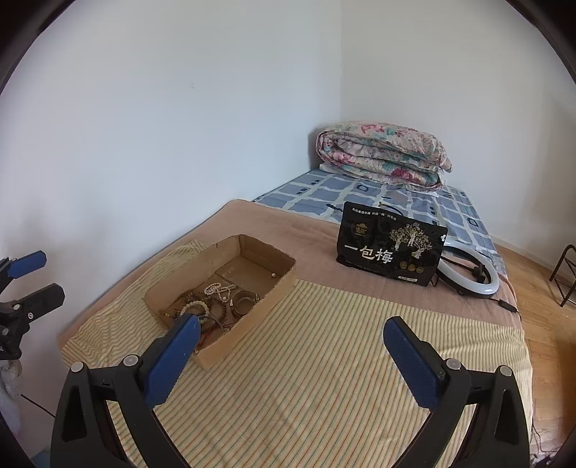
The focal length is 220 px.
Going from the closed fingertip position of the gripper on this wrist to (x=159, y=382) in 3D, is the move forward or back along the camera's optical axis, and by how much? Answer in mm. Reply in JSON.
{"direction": "back", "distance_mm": 67}

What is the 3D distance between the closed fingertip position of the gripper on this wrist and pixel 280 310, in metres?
0.28

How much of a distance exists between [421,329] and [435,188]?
93.6 cm

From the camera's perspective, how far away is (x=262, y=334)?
35.2 centimetres

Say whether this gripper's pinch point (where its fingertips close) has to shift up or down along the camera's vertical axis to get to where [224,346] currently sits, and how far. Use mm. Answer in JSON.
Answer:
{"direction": "down", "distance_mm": 107}

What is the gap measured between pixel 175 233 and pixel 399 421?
0.69 m

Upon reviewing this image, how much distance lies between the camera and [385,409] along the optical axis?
0.23 m

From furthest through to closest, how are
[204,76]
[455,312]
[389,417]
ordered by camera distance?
1. [204,76]
2. [455,312]
3. [389,417]

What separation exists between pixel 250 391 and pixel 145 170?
529mm

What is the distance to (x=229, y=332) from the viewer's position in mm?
291

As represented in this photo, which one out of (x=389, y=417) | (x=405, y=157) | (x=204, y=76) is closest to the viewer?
(x=389, y=417)

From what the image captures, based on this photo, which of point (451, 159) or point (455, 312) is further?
point (451, 159)

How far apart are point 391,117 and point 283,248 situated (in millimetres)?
1345

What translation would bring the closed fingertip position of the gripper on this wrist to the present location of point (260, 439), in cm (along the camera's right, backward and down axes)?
(-3.8, -7.8, 20.9)

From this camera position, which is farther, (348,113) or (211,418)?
(348,113)

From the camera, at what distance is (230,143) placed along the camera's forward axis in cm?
66.5

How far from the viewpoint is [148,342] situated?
317 mm

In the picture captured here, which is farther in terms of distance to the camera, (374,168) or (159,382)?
(374,168)

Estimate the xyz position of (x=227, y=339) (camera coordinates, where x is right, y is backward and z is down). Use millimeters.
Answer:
(-90, -295, 129)

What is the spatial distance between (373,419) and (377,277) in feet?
1.03

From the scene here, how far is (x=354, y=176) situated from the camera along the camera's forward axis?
3.693 feet

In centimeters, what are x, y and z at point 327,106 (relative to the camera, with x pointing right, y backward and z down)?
(23.9, -118.5, -91.5)

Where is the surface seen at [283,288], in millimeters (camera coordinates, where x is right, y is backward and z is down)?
(-11, -401, 71)

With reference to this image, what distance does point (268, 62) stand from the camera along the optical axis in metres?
0.64

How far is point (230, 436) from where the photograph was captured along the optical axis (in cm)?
20.8

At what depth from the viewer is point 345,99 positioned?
1.30m

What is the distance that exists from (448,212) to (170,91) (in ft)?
3.81
